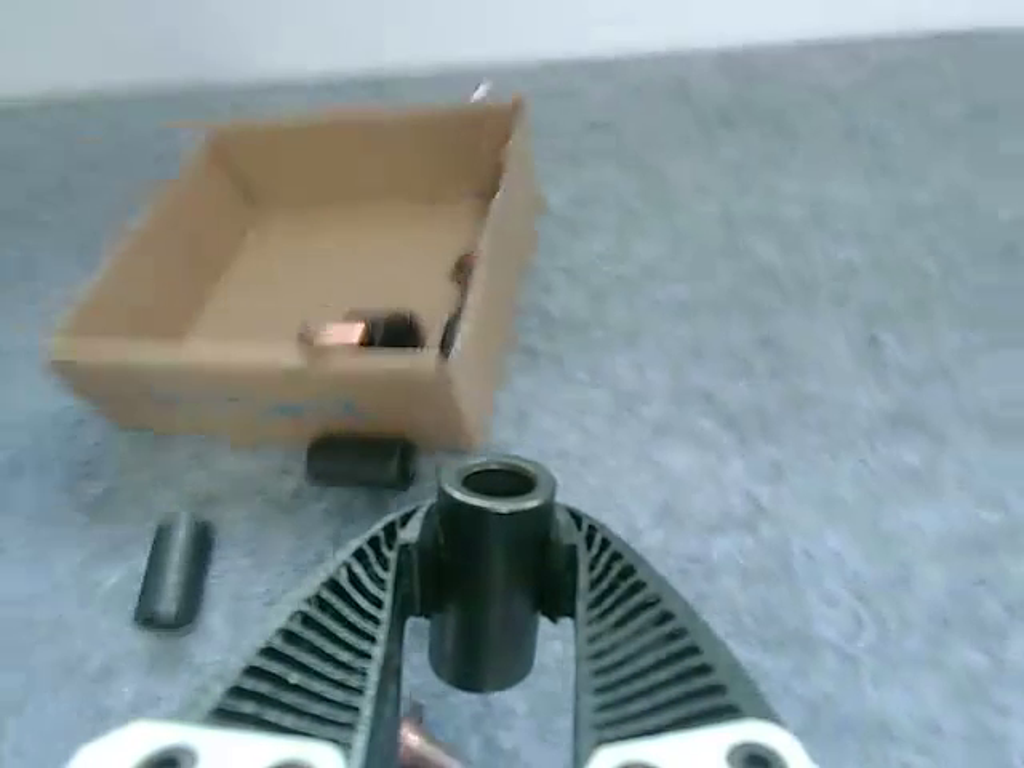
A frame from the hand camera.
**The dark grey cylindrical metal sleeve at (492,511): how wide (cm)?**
1.7 centimetres.

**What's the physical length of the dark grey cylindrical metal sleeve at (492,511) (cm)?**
3.8 centimetres.

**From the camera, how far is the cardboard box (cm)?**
36.0 centimetres.

